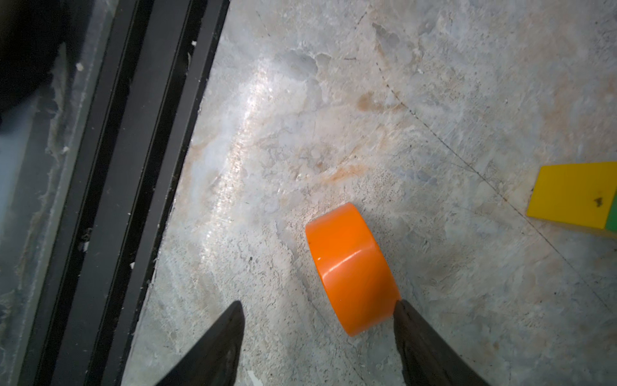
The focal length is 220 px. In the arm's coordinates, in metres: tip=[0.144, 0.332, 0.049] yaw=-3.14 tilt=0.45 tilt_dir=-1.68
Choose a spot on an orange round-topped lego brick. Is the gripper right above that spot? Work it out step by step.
Orange round-topped lego brick: at (351, 267)
Going straight down, the gripper lands at: (311, 274)
Gap right in the picture ≈ 0.019 m
Gap up in the picture ≈ 0.015 m
Picture right, in the arm's axes = (cos(yaw), sin(yaw)) = (cos(-3.14), sin(-3.14)) = (-1.000, -0.002)
Picture up, in the arm's axes = (-sin(yaw), cos(yaw)) = (0.002, -1.000)
Move = gap right × picture right + gap up × picture up = 0.019 × (-1.000, -0.002) + 0.015 × (0.002, -1.000) = (-0.019, -0.015) m
Goal = tip + move = (0.144, 0.332) + (-0.019, -0.015) = (0.125, 0.317) m
Distance to move = √((-0.019)² + (-0.015)²) = 0.024 m
Lined up (within 0.02 m)? 0.024 ≥ 0.02, so no
